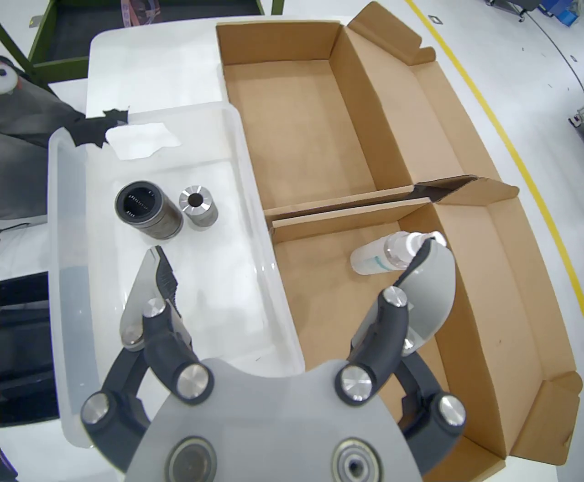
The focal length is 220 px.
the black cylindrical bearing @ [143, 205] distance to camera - 26.4 centimetres
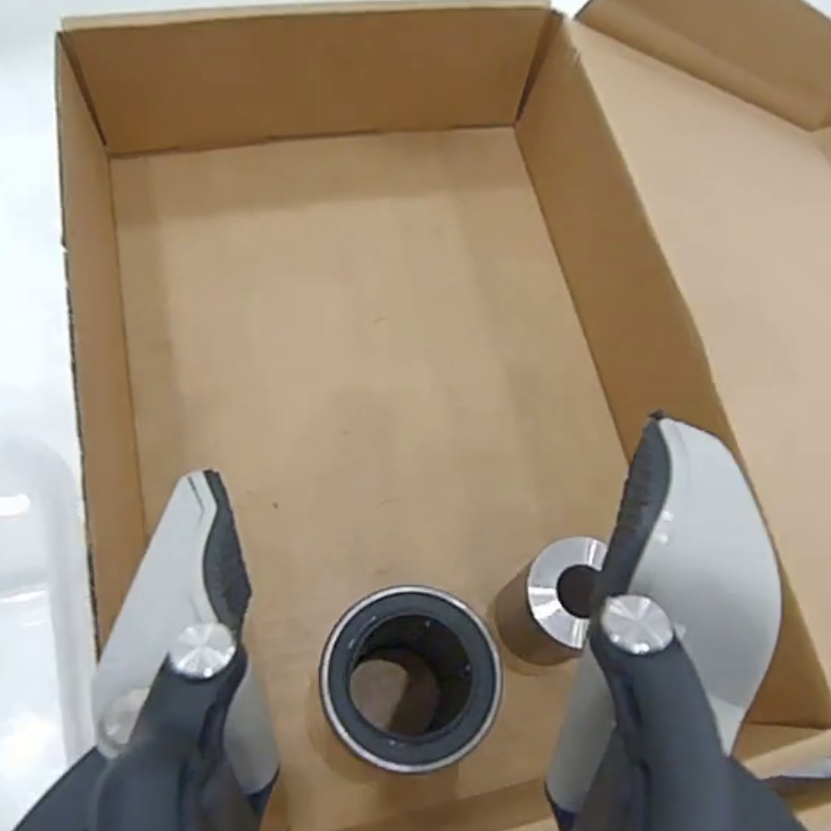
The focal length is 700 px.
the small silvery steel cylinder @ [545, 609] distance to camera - 22.8 centimetres
